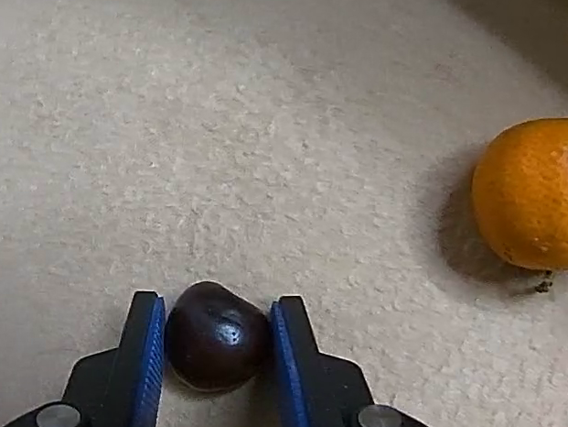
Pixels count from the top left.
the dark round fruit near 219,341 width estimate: 0.02m
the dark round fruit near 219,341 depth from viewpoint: 0.11m
